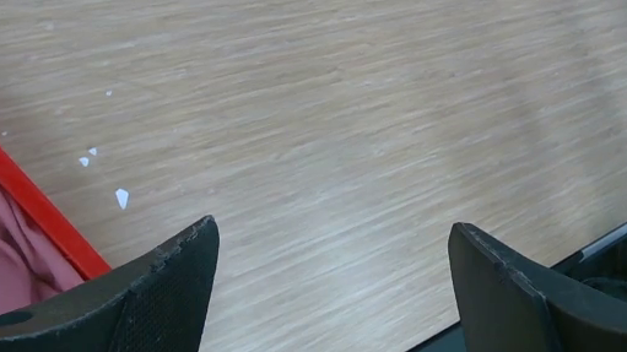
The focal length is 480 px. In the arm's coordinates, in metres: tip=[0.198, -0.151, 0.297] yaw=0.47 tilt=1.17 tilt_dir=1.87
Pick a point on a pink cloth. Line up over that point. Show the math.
Pink cloth: at (10, 267)
Going straight down, the gripper lands at: (214, 271)
Offset right in the picture ~ -0.132 m
Offset up in the picture ~ -0.005 m
Picture right, in the arm's axes = (cos(yaw), sin(yaw)) = (cos(0.47), sin(0.47)) = (0.892, 0.453)
Picture up, in the arm's axes = (-sin(yaw), cos(yaw)) = (-0.453, 0.892)
Move = offset right * picture right + offset up * picture up = -0.132 * (0.892, 0.453) + (-0.005) * (-0.453, 0.892) = (-0.115, -0.064) m
New position = tip + move = (0.198, -0.151) + (-0.115, -0.064) = (0.083, -0.215) m
Length of the move = sqrt((-0.115)**2 + (-0.064)**2) = 0.132 m
Lined up before the move (within 0.02 m)? 0.132 >= 0.02, so no
